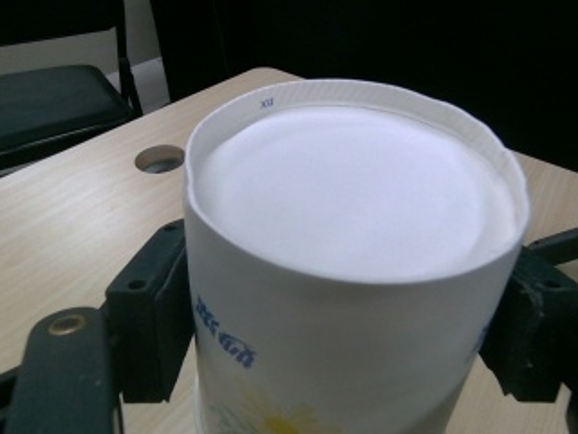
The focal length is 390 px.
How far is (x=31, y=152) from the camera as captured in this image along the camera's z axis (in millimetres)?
846

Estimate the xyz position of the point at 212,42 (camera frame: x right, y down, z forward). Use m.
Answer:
(-0.260, -0.589, 1.318)

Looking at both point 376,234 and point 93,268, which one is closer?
point 376,234

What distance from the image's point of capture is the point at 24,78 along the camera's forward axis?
40.07 inches

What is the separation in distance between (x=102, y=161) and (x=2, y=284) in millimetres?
150

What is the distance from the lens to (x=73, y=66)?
43.17 inches

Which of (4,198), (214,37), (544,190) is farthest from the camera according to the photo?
(214,37)

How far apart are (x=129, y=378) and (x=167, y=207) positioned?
10.70 inches

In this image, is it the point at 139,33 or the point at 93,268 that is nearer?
the point at 93,268

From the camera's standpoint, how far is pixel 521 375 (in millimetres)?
73

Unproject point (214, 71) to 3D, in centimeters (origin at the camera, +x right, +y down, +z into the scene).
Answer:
(-26.6, -51.5, 138.5)

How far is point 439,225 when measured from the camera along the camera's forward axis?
0.217 ft

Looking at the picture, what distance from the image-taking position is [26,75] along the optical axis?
1.03 metres

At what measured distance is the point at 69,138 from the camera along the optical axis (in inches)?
34.72

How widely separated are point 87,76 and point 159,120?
2.568ft

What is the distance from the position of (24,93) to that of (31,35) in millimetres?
267

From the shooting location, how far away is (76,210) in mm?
323

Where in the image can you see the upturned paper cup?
[354,272]
